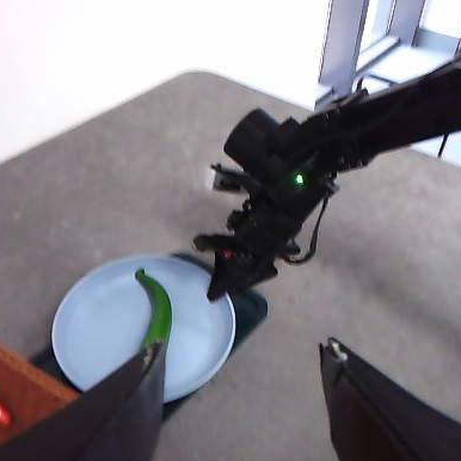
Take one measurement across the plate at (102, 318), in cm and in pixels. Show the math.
Real span ≈ 20.9 cm
Opposite edges: (56, 313), (232, 338)
Span in the image = √((232 − 56)² + (338 − 313)²) = 178 px
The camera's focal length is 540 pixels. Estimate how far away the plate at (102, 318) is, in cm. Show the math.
Distance = focal length × real span / span in the image = 540 × 20.9 / 178 = 63.4 cm
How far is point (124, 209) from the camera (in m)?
0.817
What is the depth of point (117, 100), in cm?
104.6
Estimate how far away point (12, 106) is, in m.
0.858
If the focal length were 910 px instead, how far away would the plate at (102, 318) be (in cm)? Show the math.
Distance = focal length × real span / span in the image = 910 × 20.9 / 178 = 106.8 cm
